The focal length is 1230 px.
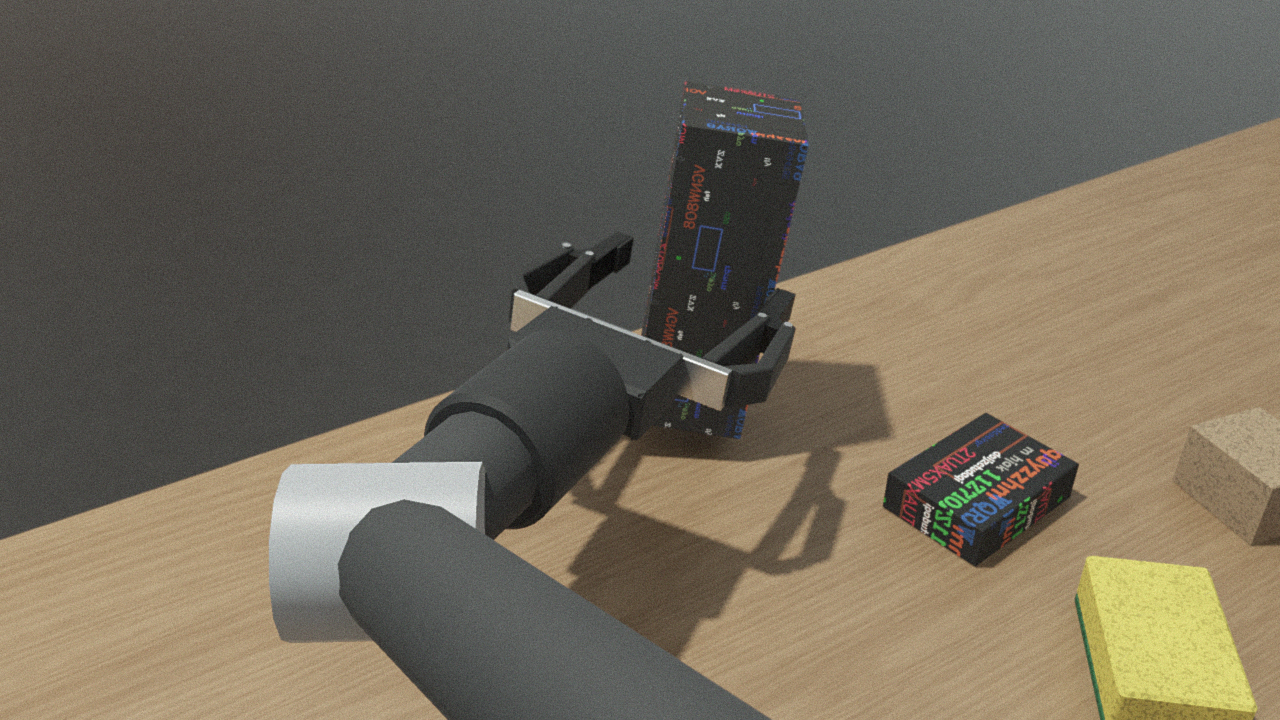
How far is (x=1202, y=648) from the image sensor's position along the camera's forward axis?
59.6cm

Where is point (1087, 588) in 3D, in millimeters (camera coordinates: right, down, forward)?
(234, 120, 643)

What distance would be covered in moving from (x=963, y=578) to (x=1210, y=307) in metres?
0.390

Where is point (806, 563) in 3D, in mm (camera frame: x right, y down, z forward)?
(93, 114, 688)

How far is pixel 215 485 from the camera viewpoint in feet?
2.412

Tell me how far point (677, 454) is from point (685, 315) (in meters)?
0.103

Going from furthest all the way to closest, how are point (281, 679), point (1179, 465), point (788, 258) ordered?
point (788, 258), point (1179, 465), point (281, 679)

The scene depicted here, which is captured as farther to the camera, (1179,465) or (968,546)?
(1179,465)

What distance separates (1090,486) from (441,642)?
0.519 metres

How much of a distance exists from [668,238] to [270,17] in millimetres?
3839

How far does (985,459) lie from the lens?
726 mm

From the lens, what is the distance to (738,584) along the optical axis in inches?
26.52

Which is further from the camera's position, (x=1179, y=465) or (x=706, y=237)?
(x=1179, y=465)

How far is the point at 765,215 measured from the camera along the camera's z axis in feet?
2.219

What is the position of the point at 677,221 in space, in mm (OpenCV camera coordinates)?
(21, -77, 681)

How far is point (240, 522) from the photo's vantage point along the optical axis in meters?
0.708

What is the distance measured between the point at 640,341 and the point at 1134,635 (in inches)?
11.11

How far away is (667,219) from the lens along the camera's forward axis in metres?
0.681

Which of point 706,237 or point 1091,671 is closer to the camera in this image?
point 1091,671

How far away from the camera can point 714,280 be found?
0.698 m

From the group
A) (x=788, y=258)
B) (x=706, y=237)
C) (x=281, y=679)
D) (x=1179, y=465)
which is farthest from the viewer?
(x=788, y=258)

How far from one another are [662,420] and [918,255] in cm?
34.3

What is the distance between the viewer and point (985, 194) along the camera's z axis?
122.56 inches
